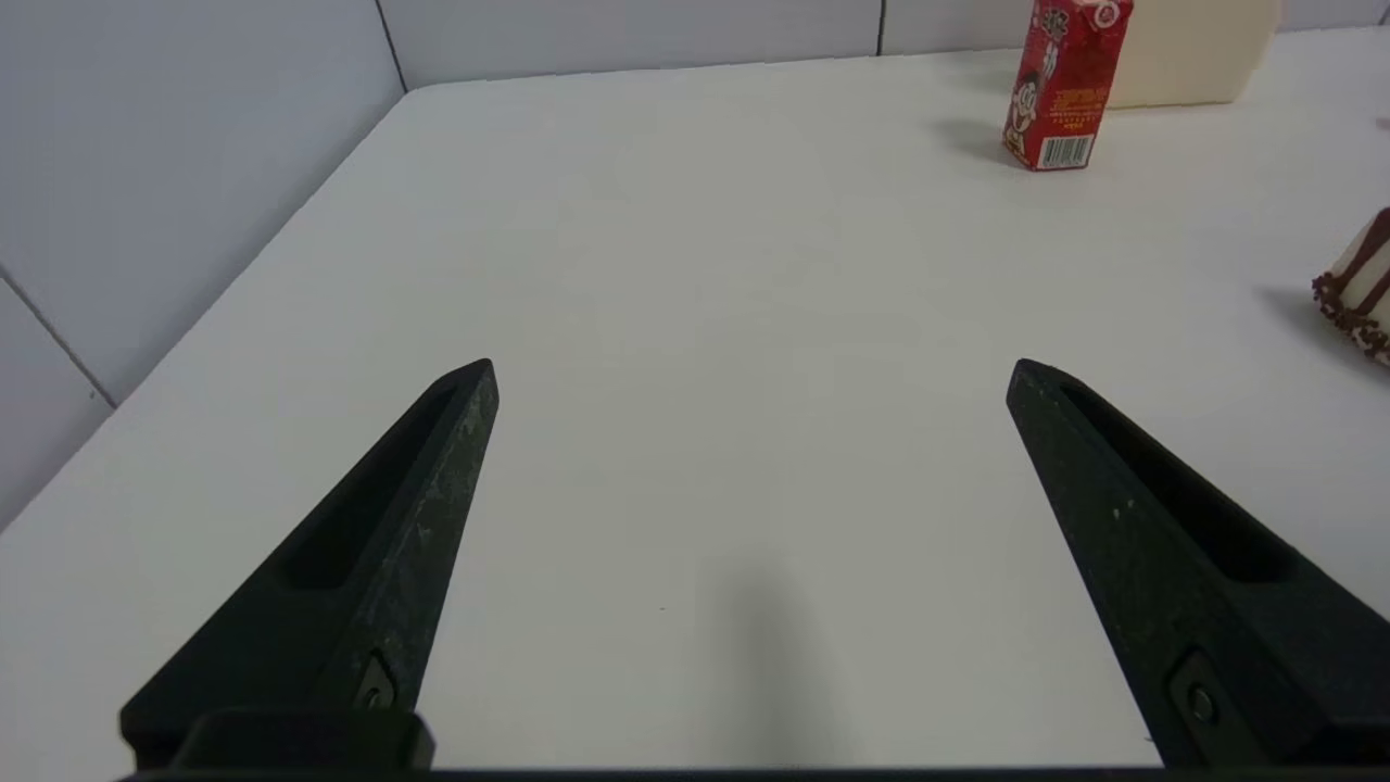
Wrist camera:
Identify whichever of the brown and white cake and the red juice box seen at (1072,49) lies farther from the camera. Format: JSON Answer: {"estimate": "red juice box"}
